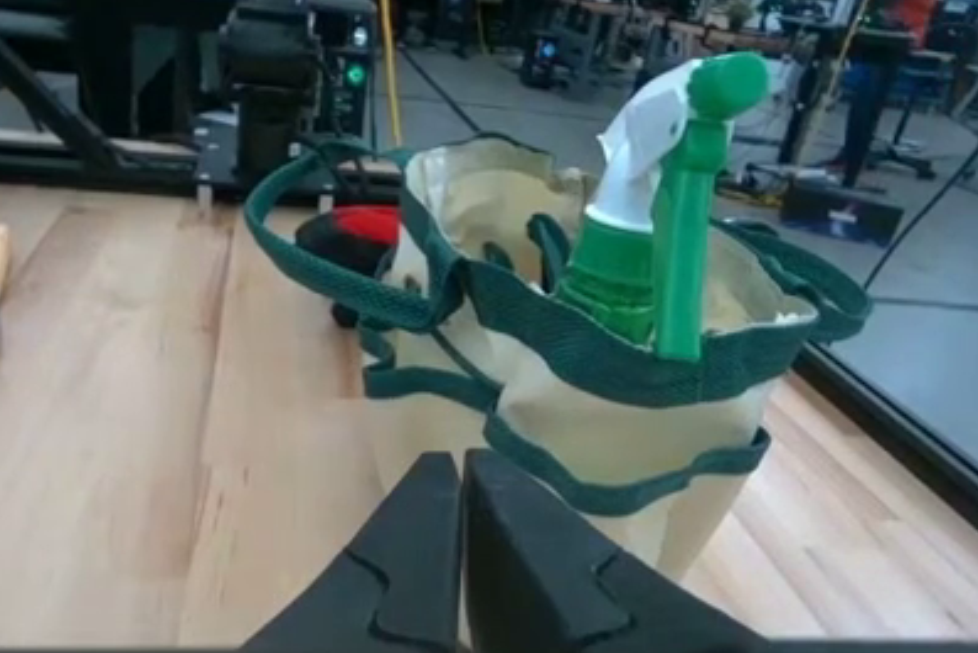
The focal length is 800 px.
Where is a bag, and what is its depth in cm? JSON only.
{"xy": [498, 375], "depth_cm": 25.2}
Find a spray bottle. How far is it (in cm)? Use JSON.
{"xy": [641, 257], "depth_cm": 23.3}
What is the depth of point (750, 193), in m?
4.487
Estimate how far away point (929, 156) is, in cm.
534.4
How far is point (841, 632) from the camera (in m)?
0.327
